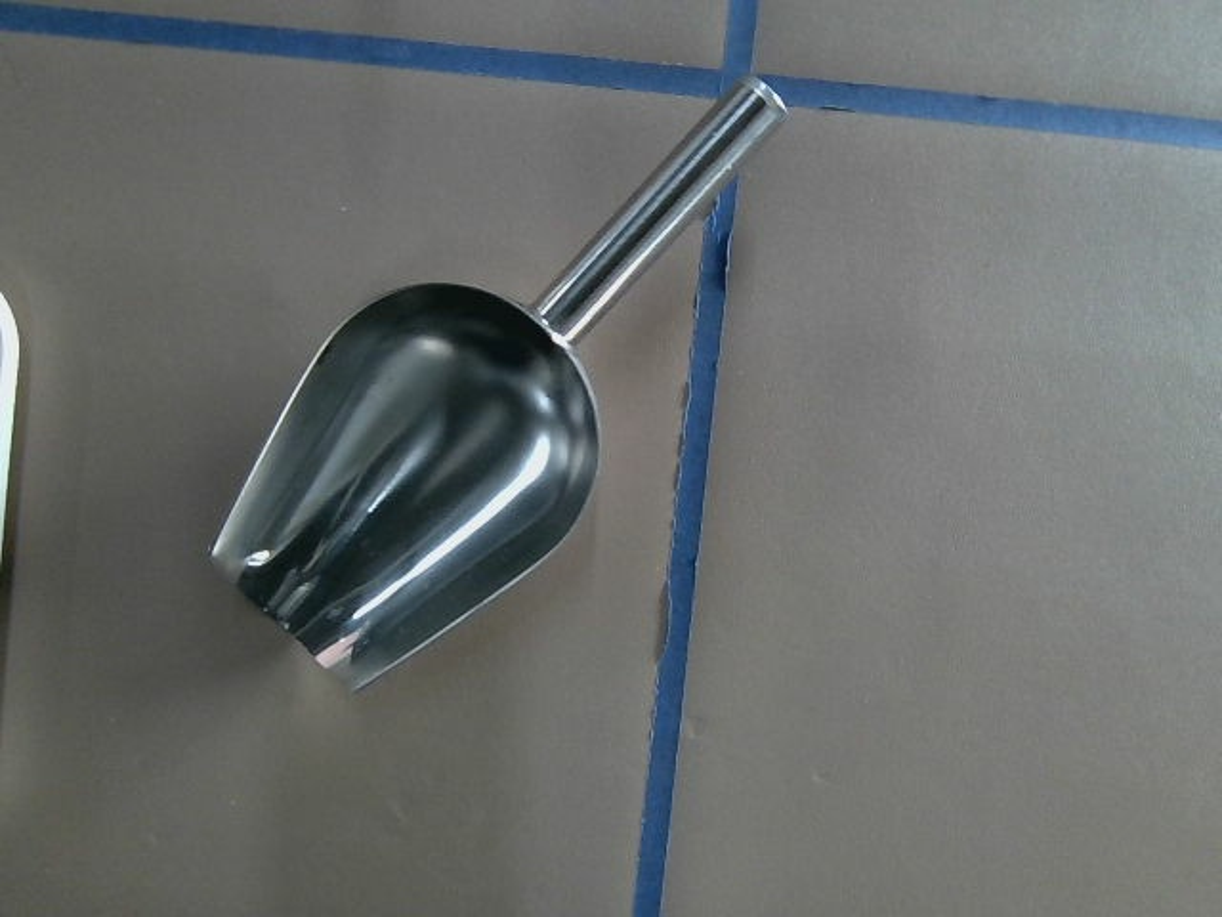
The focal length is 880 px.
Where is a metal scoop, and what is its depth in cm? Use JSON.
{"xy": [426, 467], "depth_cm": 28.9}
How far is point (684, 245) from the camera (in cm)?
31.2
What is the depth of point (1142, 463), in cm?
31.3
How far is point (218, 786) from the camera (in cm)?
32.0
